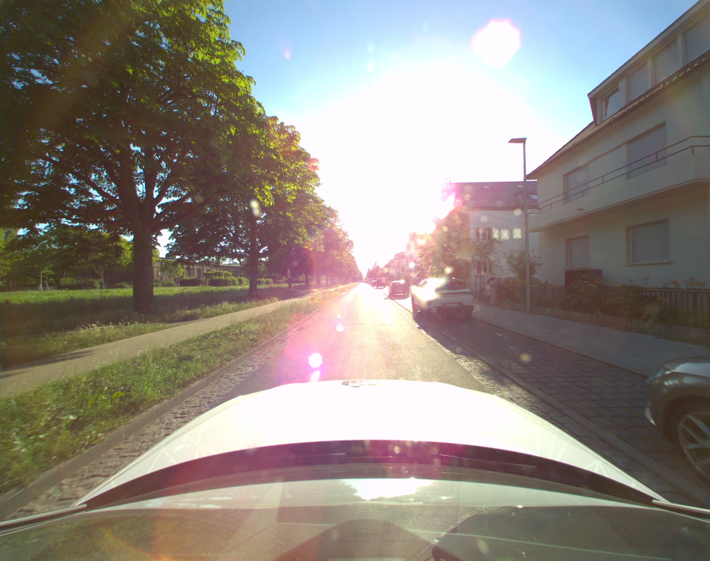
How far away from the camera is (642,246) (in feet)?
30.7

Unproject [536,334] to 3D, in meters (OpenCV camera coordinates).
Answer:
(4.66, 1.45, 7.03)

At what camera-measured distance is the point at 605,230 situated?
34.8ft

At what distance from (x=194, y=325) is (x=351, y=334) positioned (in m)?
5.26

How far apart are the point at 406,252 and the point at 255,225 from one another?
45.9 metres

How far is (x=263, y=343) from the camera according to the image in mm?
6635

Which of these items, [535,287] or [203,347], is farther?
[535,287]

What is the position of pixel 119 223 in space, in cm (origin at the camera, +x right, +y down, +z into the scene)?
(-940, -214, 1037)

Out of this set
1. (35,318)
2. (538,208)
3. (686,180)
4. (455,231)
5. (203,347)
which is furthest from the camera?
(455,231)

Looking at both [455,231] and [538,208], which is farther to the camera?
[455,231]

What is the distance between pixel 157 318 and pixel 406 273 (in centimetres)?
5139

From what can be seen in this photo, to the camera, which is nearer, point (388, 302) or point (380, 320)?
point (380, 320)

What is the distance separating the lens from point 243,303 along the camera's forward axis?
47.0ft

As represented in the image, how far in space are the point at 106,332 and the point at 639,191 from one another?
52.9 ft

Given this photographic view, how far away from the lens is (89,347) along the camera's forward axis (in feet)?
19.3

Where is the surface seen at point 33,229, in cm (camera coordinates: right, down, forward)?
(-1213, -180, 987)

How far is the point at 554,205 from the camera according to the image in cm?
1341

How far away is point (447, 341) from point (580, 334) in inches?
134

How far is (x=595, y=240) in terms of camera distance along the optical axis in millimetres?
11031

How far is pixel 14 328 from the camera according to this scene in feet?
24.1

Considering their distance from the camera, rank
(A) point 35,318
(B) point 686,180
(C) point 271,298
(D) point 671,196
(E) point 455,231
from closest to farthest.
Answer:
(B) point 686,180
(D) point 671,196
(A) point 35,318
(C) point 271,298
(E) point 455,231

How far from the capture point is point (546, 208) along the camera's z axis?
1396 cm

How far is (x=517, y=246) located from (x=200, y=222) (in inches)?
976
